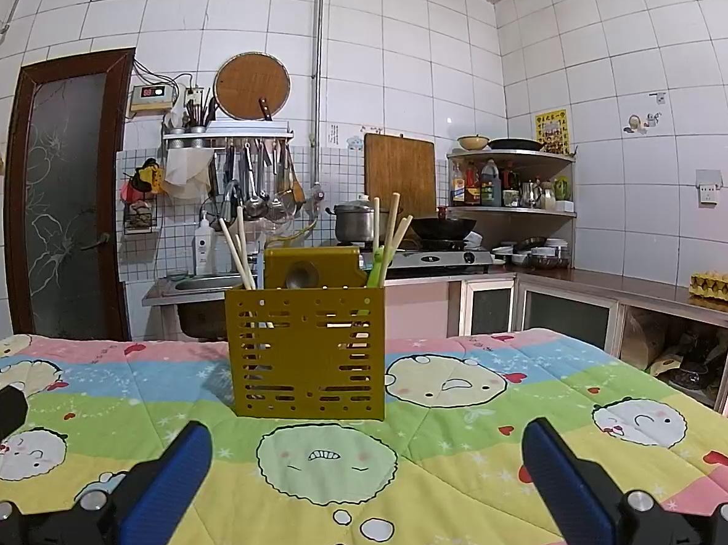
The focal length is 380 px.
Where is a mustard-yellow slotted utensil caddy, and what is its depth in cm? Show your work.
Pixel: (309, 353)
Endpoints: (229, 353), (384, 353)
Span in the image = 384 − 229 = 155 px
Real span ≈ 15.0 cm
Distance from the camera = focal length × real span ÷ span in the image = 380 × 15.0 ÷ 155 = 36.8 cm
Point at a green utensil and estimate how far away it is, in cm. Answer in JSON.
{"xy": [376, 268], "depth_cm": 38.5}
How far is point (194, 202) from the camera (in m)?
1.525
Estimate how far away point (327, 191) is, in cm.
179.4
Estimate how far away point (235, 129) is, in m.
1.486
